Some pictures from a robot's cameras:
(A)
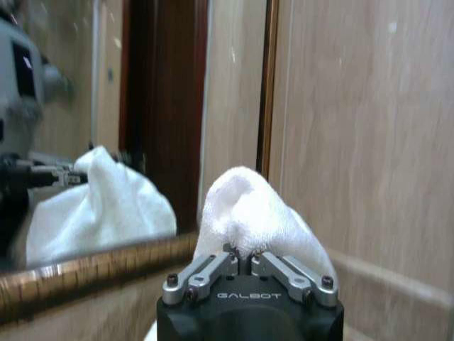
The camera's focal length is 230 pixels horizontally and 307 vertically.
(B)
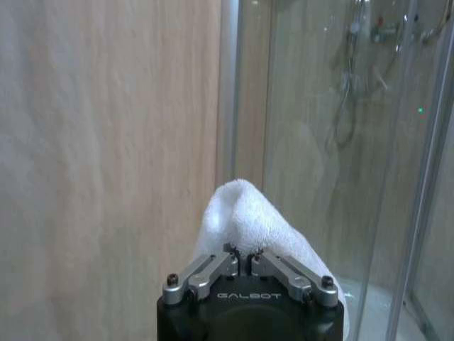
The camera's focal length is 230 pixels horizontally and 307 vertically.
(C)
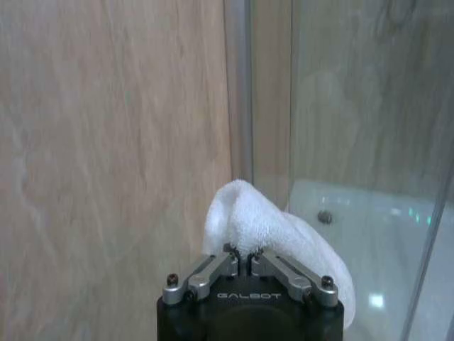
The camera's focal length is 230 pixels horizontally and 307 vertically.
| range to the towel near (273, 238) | 6.7 in. |
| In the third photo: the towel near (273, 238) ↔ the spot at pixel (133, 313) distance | 8.3 in. |
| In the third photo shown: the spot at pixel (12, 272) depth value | 6.9 in. |
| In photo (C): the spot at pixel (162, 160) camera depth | 11.8 in. |
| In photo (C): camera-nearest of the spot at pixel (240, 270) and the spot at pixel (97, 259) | The spot at pixel (240, 270). |
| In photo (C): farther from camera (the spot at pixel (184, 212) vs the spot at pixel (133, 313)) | The spot at pixel (184, 212). |
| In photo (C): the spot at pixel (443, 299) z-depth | 16.1 in. |
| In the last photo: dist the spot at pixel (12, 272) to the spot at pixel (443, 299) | 23.6 in. |
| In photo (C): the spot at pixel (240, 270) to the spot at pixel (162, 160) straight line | 6.9 in. |
